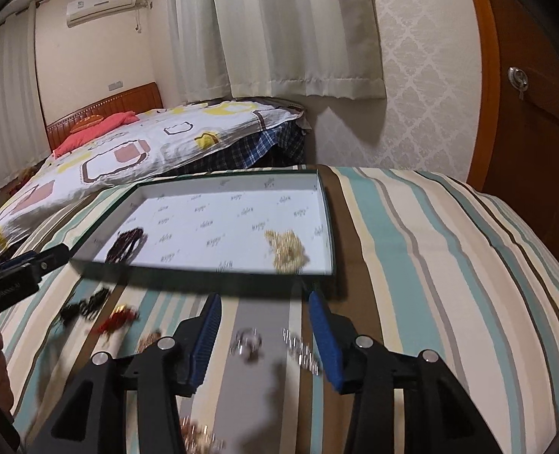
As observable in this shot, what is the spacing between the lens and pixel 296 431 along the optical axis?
107 millimetres

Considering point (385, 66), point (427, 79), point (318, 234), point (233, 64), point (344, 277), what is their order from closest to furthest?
1. point (344, 277)
2. point (318, 234)
3. point (427, 79)
4. point (385, 66)
5. point (233, 64)

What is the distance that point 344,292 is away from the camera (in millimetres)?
200

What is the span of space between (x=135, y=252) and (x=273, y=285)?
0.655 ft

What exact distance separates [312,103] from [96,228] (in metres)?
0.929

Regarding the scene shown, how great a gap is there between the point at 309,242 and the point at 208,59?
4.398ft

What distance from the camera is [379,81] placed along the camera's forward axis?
0.626 metres

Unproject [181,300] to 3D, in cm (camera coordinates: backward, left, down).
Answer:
(-20.2, 9.5, 7.0)

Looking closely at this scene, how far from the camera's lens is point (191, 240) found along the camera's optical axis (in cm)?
27.7

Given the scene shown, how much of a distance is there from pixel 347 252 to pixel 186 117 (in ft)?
3.266

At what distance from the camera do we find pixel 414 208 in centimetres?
30.7

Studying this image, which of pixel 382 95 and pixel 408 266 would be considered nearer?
pixel 408 266

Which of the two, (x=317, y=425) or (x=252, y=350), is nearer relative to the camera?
(x=317, y=425)

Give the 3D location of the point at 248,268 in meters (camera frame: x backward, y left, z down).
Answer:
(-0.234, 0.031, 0.042)

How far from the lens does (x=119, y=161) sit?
61.9 cm

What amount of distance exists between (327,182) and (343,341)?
32.2 cm

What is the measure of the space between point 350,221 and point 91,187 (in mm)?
696

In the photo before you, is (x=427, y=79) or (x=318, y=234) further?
(x=427, y=79)

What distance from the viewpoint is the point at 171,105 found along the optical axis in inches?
83.53

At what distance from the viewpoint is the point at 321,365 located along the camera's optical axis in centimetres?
14.7

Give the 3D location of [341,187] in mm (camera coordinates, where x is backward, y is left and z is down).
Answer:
(-351, -98, -62)

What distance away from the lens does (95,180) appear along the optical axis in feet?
1.748

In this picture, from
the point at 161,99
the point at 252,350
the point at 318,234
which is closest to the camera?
the point at 252,350
